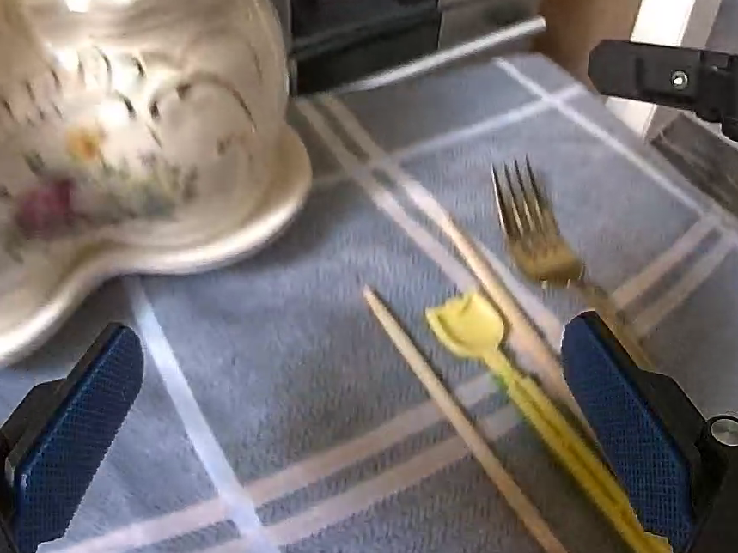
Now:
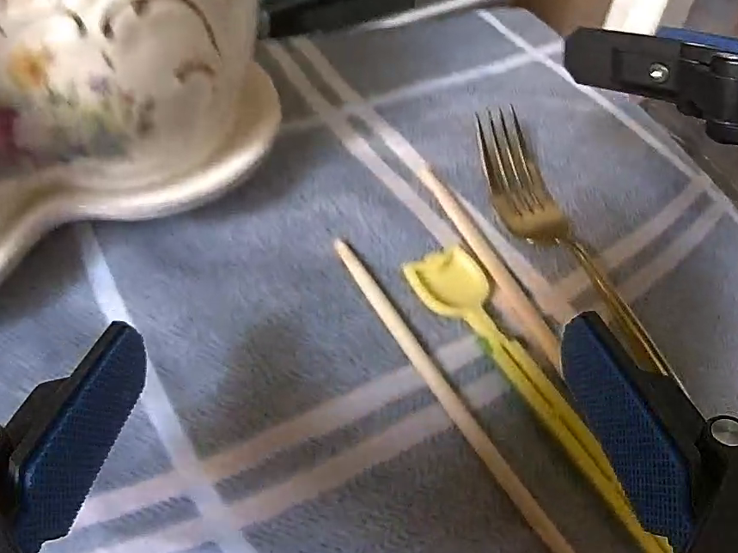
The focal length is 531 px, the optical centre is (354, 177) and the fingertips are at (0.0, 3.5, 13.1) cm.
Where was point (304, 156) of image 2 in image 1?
[333, 212]
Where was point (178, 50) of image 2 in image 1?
[217, 127]
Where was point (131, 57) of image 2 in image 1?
[176, 134]
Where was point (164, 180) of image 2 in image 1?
[206, 238]
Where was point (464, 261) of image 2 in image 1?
[481, 305]
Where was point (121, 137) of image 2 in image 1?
[168, 203]
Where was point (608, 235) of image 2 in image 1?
[618, 275]
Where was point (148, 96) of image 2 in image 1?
[191, 168]
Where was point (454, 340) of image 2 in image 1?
[472, 378]
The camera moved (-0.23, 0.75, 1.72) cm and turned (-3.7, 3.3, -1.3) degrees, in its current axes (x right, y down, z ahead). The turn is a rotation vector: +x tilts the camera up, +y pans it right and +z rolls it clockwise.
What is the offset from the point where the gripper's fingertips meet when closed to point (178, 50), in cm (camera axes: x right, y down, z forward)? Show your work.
Match in image 1: (217, 127)
Lens distortion: too large to triangulate
Depth ≈ 12.5 cm
Right of the camera ≈ -4.4 cm
Down from the camera ≈ -3.2 cm
From the fingertips = (right, down, depth) - fingertips = (-4.4, -3.2, 12.5) - (0.0, 3.5, 13.1) = (-4.4, -6.7, -0.6) cm
If I closed now, would that point be between the fingertips? no
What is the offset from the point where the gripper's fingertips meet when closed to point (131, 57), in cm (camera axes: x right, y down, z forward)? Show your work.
Match in image 1: (176, 134)
Lens distortion: too large to triangulate
Depth ≈ 11.7 cm
Right of the camera ≈ -5.4 cm
Down from the camera ≈ -2.9 cm
From the fingertips = (right, down, depth) - fingertips = (-5.4, -2.9, 11.7) - (0.0, 3.5, 13.1) = (-5.4, -6.4, -1.4) cm
If I closed now, would that point be between the fingertips? no
